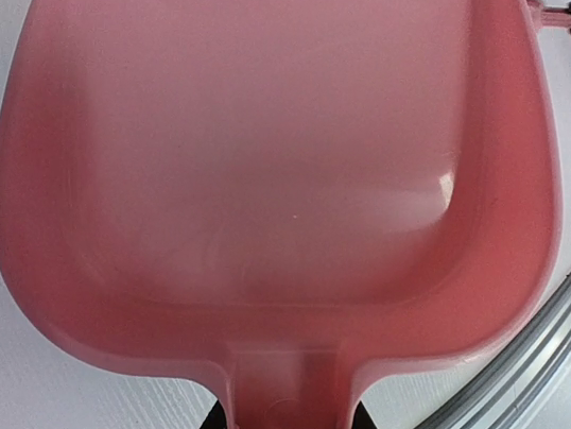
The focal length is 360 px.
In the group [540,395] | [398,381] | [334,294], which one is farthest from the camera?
[540,395]

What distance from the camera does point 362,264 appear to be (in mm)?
96

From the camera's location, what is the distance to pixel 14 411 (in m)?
0.133

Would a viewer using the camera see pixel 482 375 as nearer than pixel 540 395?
Yes

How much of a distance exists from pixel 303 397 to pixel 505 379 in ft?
0.928

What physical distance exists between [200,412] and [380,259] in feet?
0.457

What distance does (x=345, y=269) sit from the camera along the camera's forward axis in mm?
96

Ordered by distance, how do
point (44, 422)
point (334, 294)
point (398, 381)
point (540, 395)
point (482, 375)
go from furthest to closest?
point (540, 395) → point (482, 375) → point (398, 381) → point (44, 422) → point (334, 294)

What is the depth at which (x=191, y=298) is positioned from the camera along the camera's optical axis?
0.308 feet

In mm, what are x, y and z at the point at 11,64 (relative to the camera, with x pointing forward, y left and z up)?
(141, 144, 79)

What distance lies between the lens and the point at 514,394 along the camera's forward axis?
25.4 cm

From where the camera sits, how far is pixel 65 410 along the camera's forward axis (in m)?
0.144

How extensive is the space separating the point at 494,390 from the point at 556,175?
0.227m

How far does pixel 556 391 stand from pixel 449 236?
36.6 centimetres

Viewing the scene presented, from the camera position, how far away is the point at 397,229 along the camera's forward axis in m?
0.097

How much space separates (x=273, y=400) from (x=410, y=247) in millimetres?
55

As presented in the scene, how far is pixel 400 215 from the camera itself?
97mm

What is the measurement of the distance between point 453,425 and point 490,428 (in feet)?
0.178

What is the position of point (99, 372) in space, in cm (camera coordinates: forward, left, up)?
(15.3, 9.3, -7.9)

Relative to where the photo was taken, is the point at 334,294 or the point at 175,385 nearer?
the point at 334,294

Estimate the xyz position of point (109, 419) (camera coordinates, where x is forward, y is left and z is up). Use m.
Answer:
(0.152, 0.092, -0.107)

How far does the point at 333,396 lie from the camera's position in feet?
0.222
